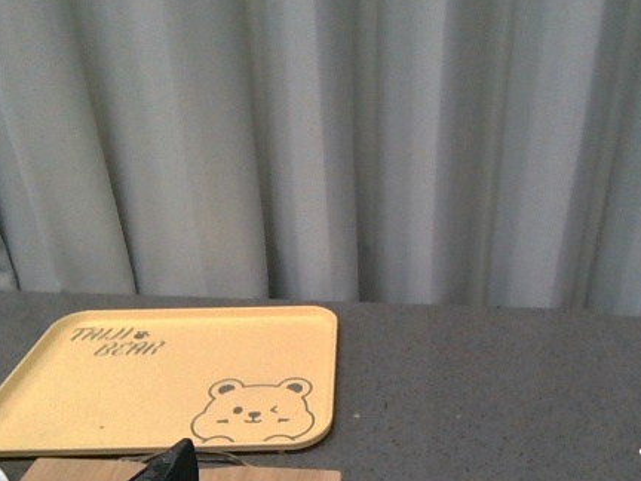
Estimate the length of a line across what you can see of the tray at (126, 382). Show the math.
Physical span ≈ 31.7 cm
Opposite edges: (2, 384), (334, 377)
Apparent span = sqrt((334 - 2)^2 + (384 - 377)^2) = 332 px
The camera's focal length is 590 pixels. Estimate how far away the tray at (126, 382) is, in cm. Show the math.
Depth = focal length * physical span / apparent span = 590 * 31.7 / 332 = 56.3 cm
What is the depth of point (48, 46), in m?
0.579
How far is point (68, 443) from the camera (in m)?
0.501
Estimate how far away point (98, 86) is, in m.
0.626
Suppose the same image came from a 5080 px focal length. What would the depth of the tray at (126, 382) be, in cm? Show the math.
Depth = focal length * physical span / apparent span = 5080 * 31.7 / 332 = 485.0 cm
